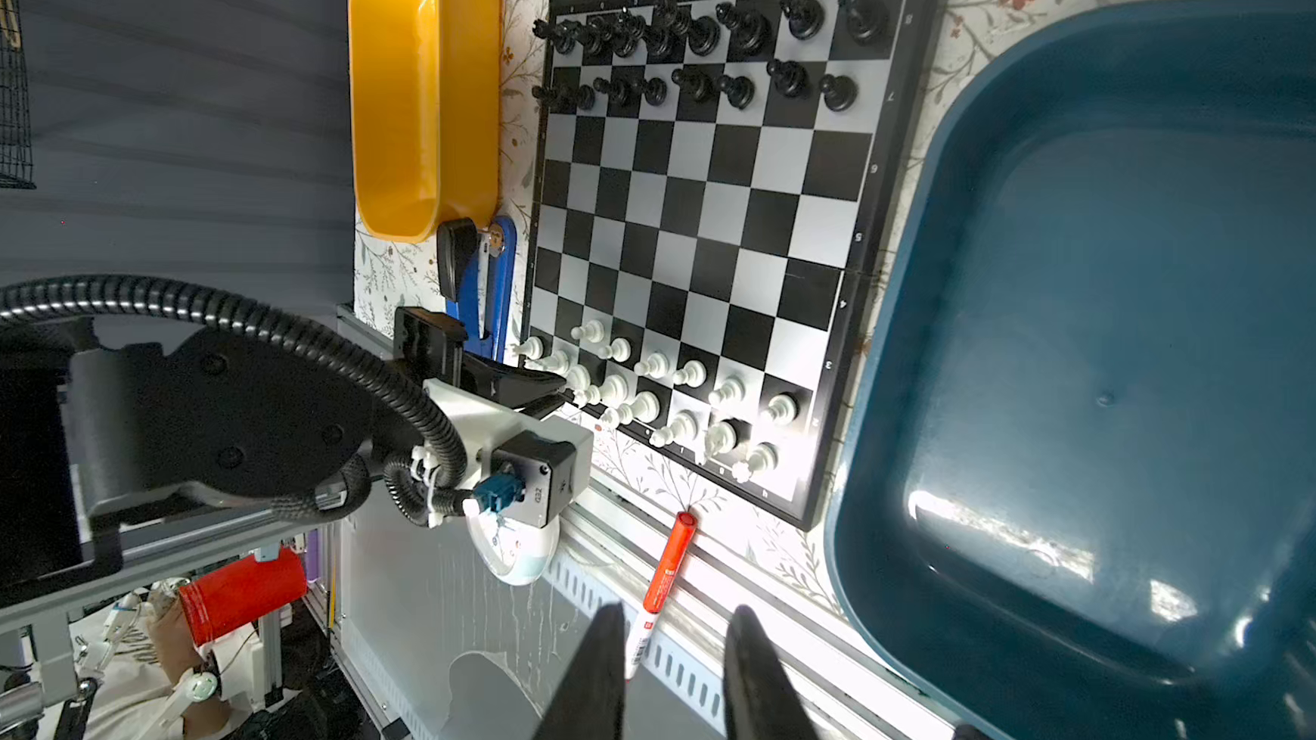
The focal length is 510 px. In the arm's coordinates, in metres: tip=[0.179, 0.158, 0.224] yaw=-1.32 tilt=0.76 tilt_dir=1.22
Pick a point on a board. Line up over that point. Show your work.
Board: at (709, 214)
Spot straight below the gripper: (924, 422)
Error right in the image: about -0.122 m
Error up in the image: about 0.109 m
Image right, in the arm's axes = (cos(yaw), sin(yaw)) = (cos(-1.32), sin(-1.32)) = (0.248, -0.969)
Image up, in the arm's axes = (-sin(yaw), cos(yaw)) = (0.969, 0.248)
Move = error right * image right + error up * image up = -0.122 * (0.248, -0.969) + 0.109 * (0.969, 0.248) = (0.075, 0.145) m
Goal = tip + move = (0.179, 0.158) + (0.075, 0.145) = (0.254, 0.303) m
Distance to move = sqrt(0.075^2 + 0.145^2) = 0.163 m
Lined up already (within 0.02 m)? 0.163 >= 0.02, so no
